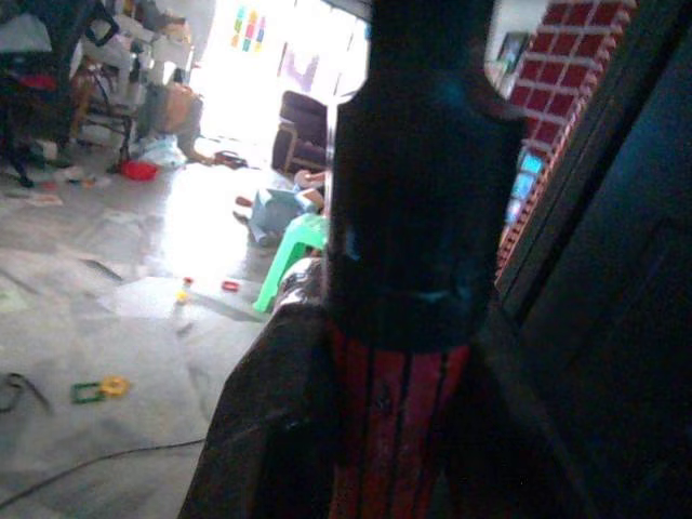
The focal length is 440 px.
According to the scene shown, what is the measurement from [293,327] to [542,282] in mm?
904

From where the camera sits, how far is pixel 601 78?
0.739m

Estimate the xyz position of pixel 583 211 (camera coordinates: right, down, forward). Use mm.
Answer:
(440, -93, 828)

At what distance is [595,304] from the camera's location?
2.813ft

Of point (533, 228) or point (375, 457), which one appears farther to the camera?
point (533, 228)

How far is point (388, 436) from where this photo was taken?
0.068 m

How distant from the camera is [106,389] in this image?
122.2 centimetres

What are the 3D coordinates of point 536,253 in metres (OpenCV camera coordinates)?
(0.365, -0.014, 0.859)

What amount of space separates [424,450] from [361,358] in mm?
21

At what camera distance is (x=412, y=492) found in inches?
2.97

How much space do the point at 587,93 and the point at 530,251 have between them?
0.968 ft

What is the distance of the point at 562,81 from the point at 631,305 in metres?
0.438

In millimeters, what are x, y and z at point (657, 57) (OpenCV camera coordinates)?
(509, -336, 725)

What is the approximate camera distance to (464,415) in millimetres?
65

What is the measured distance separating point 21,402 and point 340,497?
134.8 cm

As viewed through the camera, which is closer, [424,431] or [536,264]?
[424,431]

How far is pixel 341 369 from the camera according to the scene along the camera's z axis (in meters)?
0.066

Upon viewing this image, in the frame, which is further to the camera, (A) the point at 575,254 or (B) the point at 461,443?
(A) the point at 575,254

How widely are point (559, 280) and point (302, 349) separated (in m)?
0.905

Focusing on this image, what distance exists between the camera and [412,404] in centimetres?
6.4

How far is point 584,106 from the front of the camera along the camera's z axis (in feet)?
2.501
